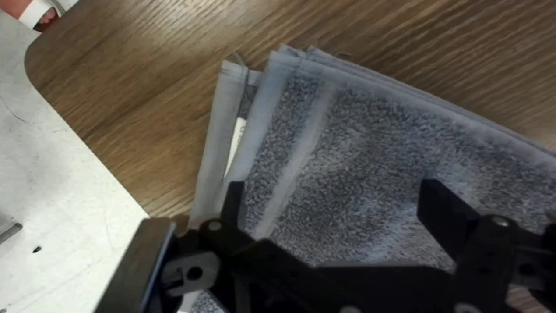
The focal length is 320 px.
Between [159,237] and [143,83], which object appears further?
[143,83]

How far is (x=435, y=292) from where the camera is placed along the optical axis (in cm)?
8.4

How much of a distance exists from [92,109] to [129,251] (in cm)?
12.0

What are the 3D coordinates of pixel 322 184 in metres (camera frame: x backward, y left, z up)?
(-0.179, -0.025, -0.016)

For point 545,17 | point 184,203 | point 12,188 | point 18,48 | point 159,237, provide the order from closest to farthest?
point 159,237, point 545,17, point 184,203, point 18,48, point 12,188

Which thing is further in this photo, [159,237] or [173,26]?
[173,26]

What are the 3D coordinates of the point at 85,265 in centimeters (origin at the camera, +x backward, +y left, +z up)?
(-110.4, 65.8, -37.3)

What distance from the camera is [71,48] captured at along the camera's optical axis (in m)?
0.17

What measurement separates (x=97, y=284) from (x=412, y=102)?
1.29m

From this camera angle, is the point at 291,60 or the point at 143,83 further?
the point at 143,83

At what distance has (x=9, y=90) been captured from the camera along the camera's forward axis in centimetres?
88.8

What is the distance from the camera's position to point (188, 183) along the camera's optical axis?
0.20 metres

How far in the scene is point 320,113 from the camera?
0.17 meters

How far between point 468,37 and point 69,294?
1418 mm

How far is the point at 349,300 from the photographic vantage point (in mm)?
71

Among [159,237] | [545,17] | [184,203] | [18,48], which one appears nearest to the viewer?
[159,237]

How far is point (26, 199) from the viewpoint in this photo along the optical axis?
101.5 centimetres

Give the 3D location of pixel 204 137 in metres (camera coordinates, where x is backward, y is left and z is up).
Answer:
(-0.188, 0.043, 0.011)

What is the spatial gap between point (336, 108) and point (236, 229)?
84 mm

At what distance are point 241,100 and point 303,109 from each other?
3.5 centimetres

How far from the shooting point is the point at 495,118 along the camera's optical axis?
0.569ft

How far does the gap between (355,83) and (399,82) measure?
2.2cm

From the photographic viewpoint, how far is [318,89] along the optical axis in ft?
0.53
